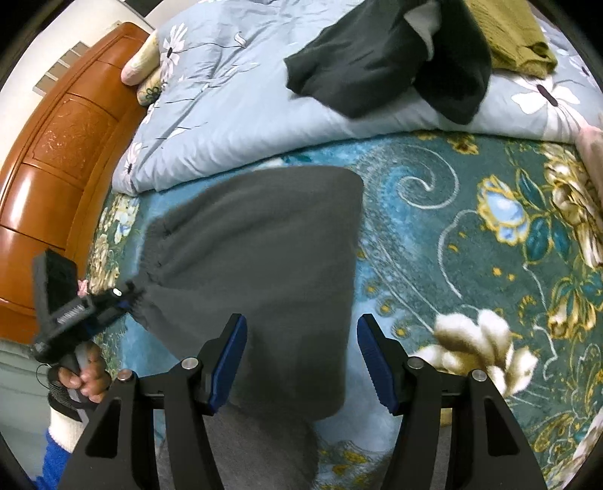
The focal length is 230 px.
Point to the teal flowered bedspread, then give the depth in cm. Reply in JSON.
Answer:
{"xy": [471, 245], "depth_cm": 19.5}

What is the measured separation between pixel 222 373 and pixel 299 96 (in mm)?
371

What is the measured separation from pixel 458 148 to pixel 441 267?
159 mm

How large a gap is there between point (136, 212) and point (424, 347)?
691 millimetres

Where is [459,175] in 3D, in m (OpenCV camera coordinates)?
(0.184, -0.101, 0.215)

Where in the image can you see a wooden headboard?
[57, 158]

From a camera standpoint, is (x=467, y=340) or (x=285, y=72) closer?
(x=467, y=340)

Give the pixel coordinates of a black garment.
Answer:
(377,57)

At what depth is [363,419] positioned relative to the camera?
19.8 cm

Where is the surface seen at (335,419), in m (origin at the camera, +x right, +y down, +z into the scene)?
(0.036, 0.171, 0.210)

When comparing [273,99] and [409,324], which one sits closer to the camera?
[409,324]

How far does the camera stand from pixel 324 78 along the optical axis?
0.847ft

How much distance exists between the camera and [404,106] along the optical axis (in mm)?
219

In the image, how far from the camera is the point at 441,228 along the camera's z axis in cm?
21.4

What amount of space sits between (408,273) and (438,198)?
0.09 m

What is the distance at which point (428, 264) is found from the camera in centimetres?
21.2

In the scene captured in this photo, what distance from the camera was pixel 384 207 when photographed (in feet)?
0.81

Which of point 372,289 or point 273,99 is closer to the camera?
point 372,289

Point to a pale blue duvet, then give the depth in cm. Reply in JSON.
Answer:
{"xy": [234, 113], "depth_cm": 35.2}

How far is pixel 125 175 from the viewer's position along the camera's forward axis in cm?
48.5

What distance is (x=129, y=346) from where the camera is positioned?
39.0cm
